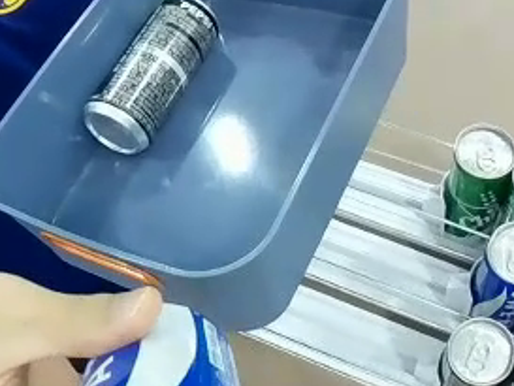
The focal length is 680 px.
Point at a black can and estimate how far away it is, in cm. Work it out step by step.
Location: (151, 74)
Edges: (125, 53), (180, 93)
Apparent span = sqrt((180 - 125)^2 + (93 - 53)^2) = 68 px
Actual span: about 4.7 cm
Distance from the camera = focal length * actual span / apparent span = 680 * 4.7 / 68 = 47.0 cm
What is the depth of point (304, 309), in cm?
62.7
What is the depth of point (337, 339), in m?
0.61
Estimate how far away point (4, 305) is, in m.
0.25
